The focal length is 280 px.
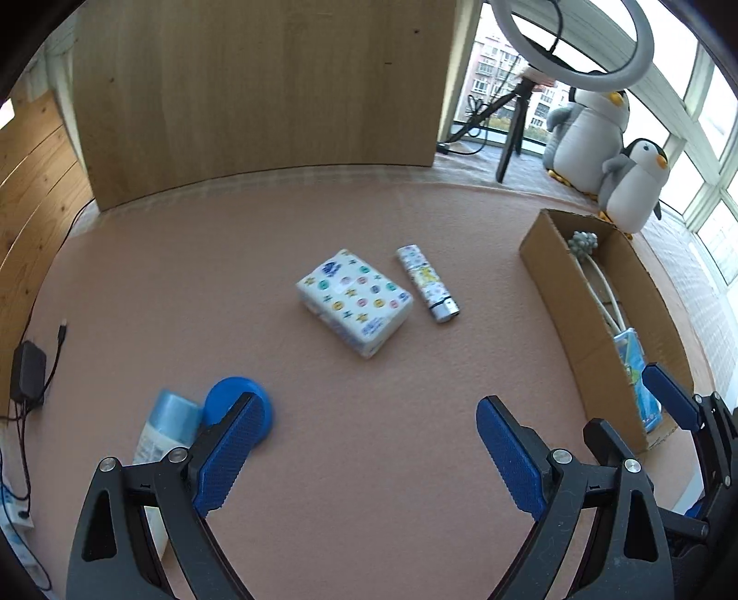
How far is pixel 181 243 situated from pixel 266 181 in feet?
0.45

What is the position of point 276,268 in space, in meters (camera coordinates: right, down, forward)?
(-0.086, -0.042, 0.247)

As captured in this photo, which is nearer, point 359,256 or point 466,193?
point 359,256

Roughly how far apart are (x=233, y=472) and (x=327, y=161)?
0.38 metres

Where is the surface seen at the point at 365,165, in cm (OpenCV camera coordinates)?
(-0.7, -20.8, 35.9)

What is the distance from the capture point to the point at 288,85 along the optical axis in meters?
0.25

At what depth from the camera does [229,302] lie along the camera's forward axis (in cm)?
22.4

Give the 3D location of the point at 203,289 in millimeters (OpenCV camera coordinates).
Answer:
(-153, -23, 228)

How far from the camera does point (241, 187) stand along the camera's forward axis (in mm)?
313

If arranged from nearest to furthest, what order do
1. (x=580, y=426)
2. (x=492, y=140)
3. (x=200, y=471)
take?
(x=200, y=471), (x=580, y=426), (x=492, y=140)

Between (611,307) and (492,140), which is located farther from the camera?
(492,140)

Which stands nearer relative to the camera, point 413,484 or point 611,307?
point 413,484

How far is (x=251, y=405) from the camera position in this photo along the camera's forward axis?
0.10 metres

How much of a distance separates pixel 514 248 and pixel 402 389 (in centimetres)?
21.9

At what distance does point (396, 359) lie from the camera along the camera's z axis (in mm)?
213

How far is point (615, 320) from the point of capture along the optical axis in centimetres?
25.4

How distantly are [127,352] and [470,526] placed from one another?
31.2 centimetres

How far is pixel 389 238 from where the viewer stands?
28.0 cm

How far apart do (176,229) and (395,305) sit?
27.1cm

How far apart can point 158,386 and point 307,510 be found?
5.91 inches

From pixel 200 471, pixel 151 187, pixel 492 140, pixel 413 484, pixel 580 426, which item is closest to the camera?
pixel 200 471

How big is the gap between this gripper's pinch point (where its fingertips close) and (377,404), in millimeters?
69

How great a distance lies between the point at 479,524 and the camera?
149 millimetres

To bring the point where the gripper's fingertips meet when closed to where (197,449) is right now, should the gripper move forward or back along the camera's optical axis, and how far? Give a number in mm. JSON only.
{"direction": "back", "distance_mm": 62}

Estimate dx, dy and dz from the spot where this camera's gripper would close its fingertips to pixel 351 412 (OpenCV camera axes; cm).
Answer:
(-1.3, 3.3, 5.8)

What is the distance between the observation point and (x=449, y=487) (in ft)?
0.54

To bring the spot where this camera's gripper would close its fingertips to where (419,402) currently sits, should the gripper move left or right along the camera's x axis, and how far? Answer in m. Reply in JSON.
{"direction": "right", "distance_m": 0.036}
